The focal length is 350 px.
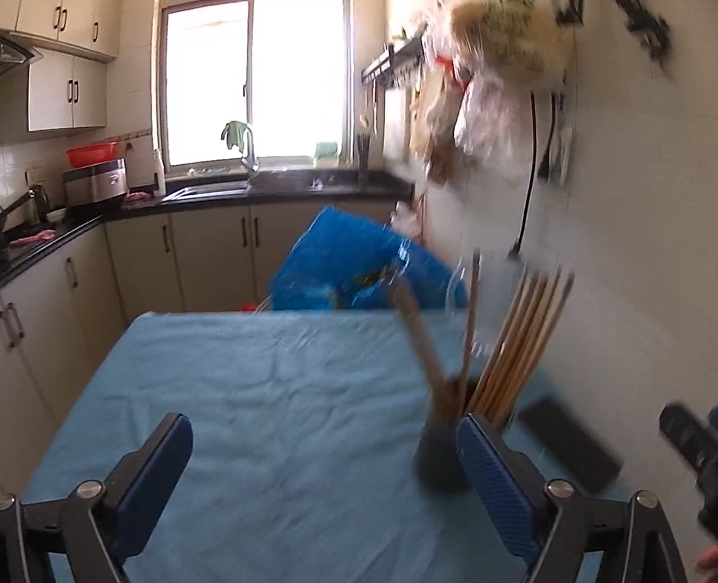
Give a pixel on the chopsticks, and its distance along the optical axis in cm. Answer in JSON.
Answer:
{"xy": [520, 337], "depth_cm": 29.9}

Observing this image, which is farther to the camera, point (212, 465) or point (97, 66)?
point (97, 66)

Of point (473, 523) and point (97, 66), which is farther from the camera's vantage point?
point (97, 66)

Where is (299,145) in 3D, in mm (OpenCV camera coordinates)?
(-336, -875, 1911)

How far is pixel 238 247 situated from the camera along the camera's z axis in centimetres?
145.9

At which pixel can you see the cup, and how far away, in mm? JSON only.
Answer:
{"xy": [441, 460], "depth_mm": 280}

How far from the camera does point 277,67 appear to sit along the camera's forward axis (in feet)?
5.524

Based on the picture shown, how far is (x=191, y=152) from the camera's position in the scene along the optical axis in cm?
182.1

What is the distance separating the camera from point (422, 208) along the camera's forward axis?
1.360 metres

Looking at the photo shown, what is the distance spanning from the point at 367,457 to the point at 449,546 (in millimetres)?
134

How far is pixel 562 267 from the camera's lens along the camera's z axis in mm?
595

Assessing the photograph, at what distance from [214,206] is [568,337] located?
1.369m

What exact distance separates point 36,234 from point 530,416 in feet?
5.319

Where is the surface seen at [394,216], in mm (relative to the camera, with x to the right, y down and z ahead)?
(138, -287, 1292)

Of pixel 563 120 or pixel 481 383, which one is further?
pixel 563 120

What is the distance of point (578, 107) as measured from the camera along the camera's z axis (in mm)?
475

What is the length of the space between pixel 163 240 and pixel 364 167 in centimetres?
112.5

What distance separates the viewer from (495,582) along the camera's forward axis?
0.202 metres

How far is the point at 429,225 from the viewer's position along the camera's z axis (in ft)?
4.315
